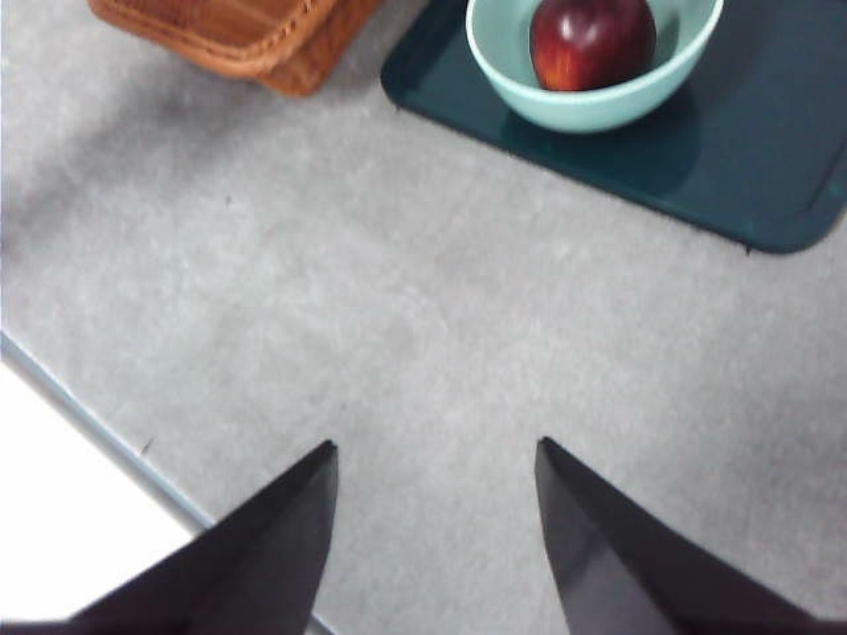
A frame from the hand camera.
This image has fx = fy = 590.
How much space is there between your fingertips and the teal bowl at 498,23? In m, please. The Euclidean distance from the gripper fingertips to the teal bowl at 498,23 is 0.278 metres.
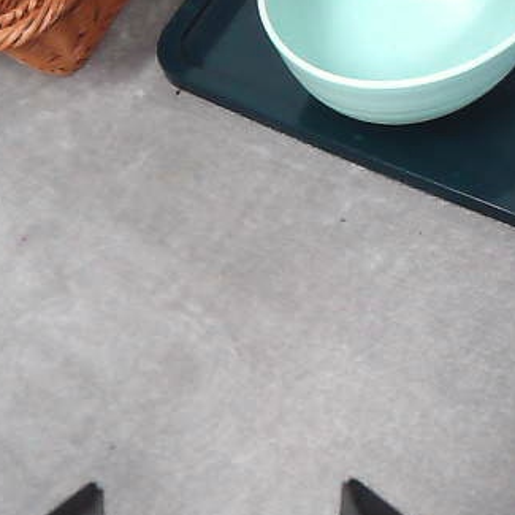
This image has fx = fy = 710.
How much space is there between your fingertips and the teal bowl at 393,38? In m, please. The Euclidean distance from the gripper fingertips to the teal bowl at 393,38 is 0.290 metres.
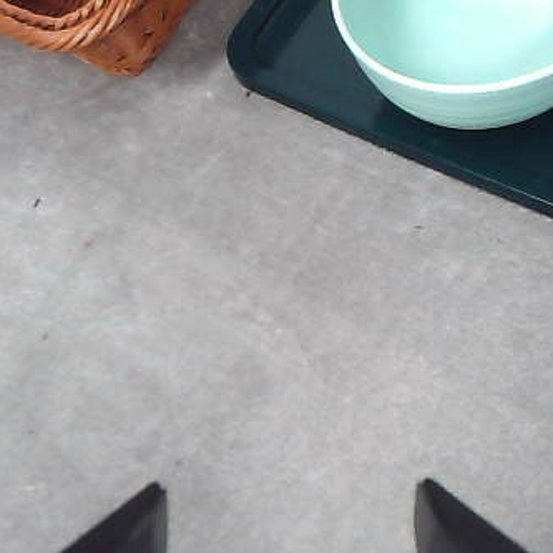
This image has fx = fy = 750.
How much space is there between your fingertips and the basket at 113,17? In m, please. The Euclidean distance from the gripper fingertips to the basket at 113,17 is 0.287 metres.
